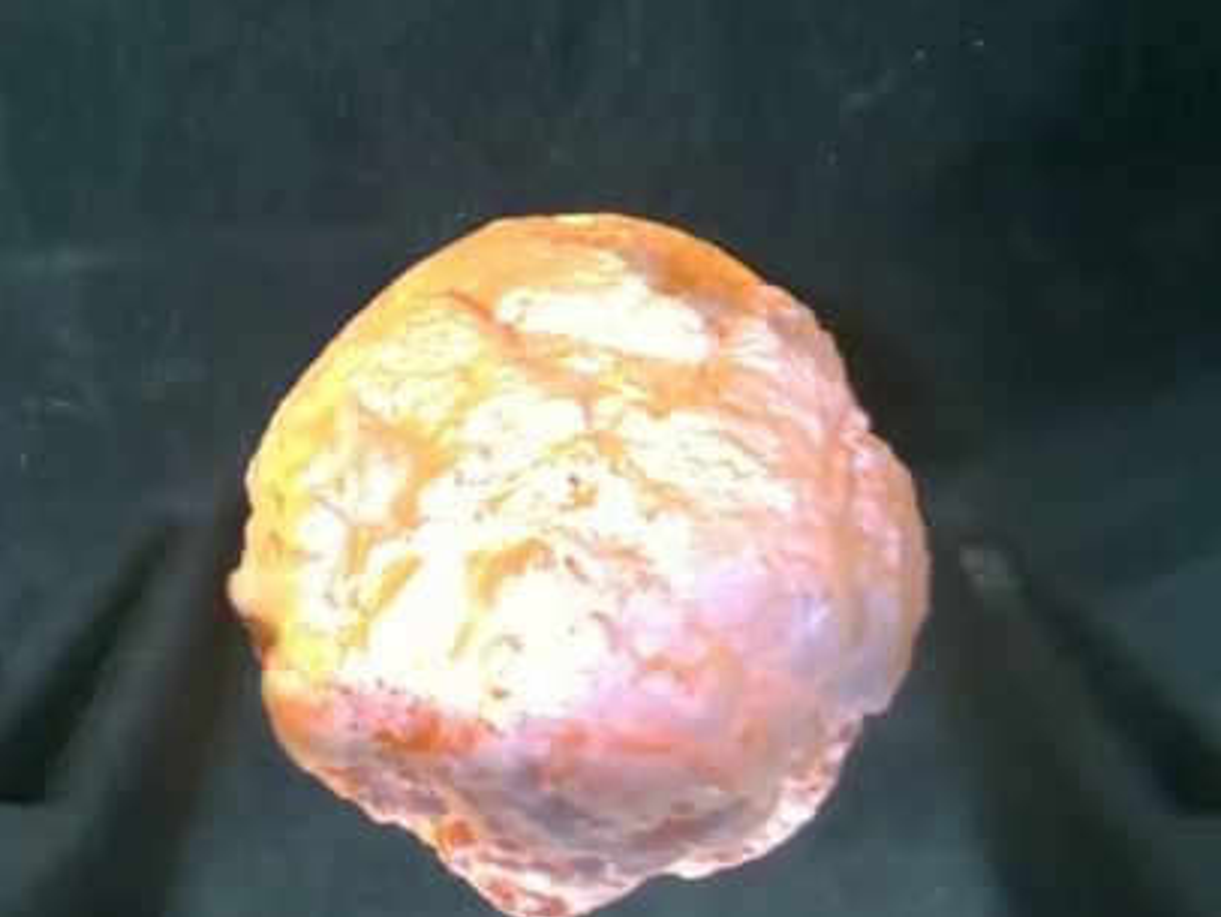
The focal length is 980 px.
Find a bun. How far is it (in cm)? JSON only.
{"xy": [575, 554], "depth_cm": 8.6}
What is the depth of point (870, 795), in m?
0.156
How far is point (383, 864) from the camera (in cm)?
17.6
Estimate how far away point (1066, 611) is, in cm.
10.6
